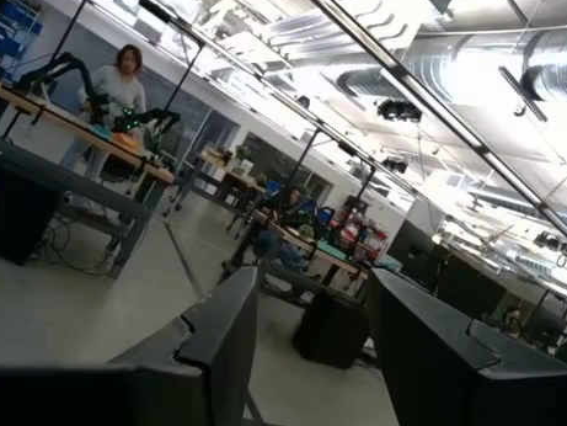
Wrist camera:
In this image, which is closer: the point at column 406, row 171 or the point at column 527, row 321?
A) the point at column 527, row 321 B) the point at column 406, row 171
-> A
what is distance of the point at column 463, row 399 to the camera
A) 0.06 m B) 0.02 m C) 0.03 m D) 0.01 m
-> A
Along the optical axis, what's the offset from the point at column 474, row 384 to the point at column 480, row 25?
A) 5.52 m B) 2.70 m C) 11.27 m D) 23.01 m
-> B
How far is the point at column 406, row 171 to the point at column 474, row 384?
A) 4.78 m B) 2.68 m
-> A
In this picture, how far from the camera is the point at column 317, row 385?
A) 2.59 m B) 1.70 m C) 3.93 m D) 5.97 m
-> A
For this image, determine the depth of the point at column 418, row 355.
A) 0.12 m B) 0.08 m C) 0.18 m D) 0.05 m
-> B
